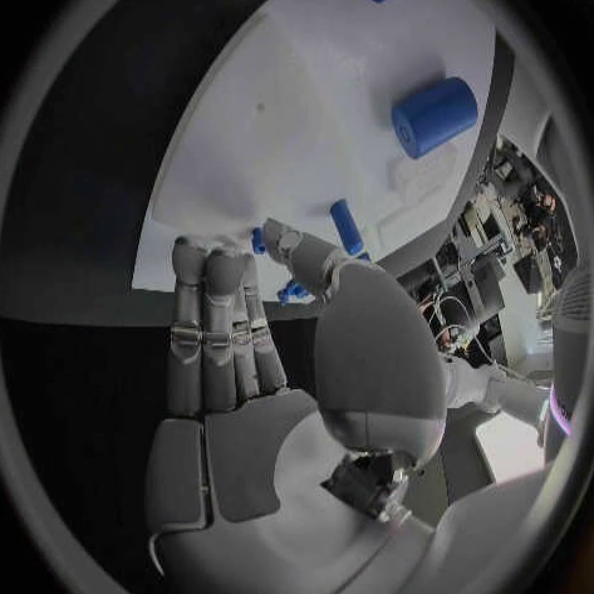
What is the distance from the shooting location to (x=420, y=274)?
1.229m

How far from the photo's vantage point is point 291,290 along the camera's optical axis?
0.294 metres

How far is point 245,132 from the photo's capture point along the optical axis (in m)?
0.067

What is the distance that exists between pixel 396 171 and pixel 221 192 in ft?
0.520

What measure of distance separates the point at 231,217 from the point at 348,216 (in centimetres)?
9.3

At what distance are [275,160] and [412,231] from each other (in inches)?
11.96

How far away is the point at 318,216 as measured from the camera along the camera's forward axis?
0.492 ft

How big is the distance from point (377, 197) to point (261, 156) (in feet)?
0.448

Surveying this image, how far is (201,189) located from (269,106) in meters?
0.054

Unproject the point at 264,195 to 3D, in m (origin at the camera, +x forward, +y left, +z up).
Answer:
(0.107, 0.022, 0.057)

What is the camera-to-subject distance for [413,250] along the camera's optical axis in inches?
16.00

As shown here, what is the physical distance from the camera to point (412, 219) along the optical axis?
227mm

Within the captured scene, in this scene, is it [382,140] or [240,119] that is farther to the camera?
[382,140]

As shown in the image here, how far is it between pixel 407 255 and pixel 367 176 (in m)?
0.397

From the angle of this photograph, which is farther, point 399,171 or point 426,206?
point 426,206

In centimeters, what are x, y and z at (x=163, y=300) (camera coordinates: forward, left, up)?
(20.8, 20.3, -0.5)

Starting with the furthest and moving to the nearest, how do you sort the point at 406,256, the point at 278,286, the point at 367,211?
the point at 406,256 > the point at 278,286 > the point at 367,211

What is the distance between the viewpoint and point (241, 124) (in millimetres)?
63

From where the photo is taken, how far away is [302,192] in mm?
118

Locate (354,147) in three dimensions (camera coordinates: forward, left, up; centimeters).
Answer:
(10.1, -4.3, 8.7)

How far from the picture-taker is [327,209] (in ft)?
0.475

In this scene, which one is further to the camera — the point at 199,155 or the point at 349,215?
the point at 349,215

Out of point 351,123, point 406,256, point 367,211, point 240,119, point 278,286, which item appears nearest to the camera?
point 240,119
